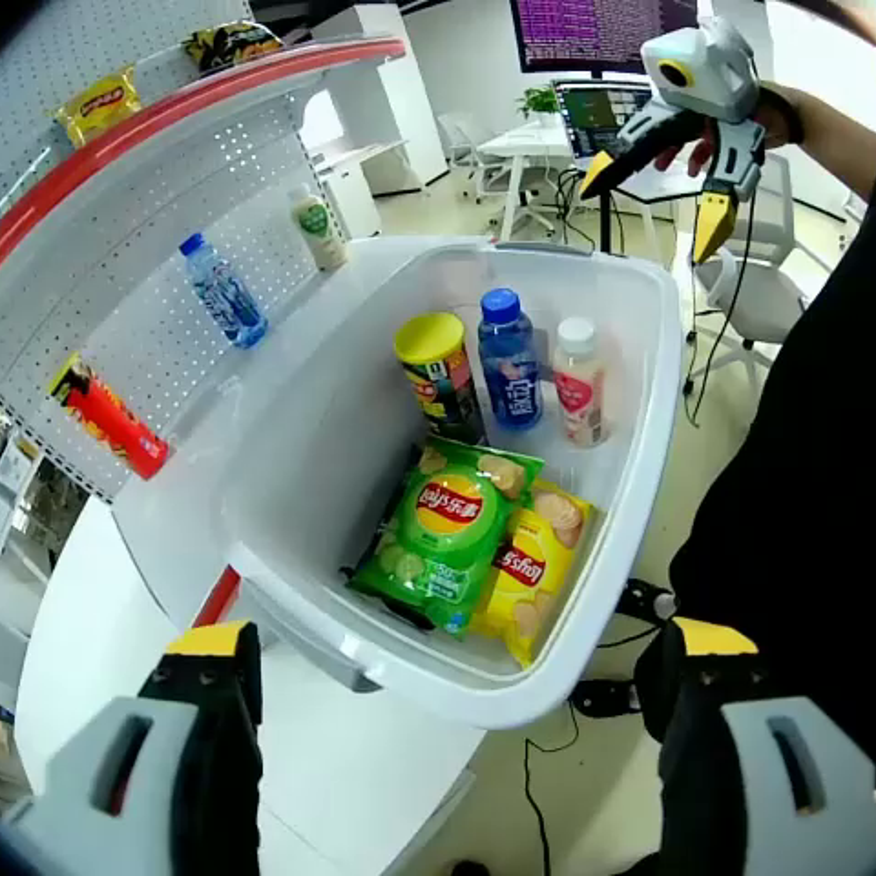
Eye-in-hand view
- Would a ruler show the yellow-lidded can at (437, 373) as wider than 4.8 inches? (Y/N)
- N
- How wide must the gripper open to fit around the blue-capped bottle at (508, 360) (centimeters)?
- Probably around 6.3 centimeters.
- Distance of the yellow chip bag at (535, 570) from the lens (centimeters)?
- Roughly 35.5 centimeters from the viewpoint.
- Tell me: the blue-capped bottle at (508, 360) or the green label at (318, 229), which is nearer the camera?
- The blue-capped bottle is nearer.
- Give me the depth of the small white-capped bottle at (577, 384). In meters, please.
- I'd estimate 0.395 meters.
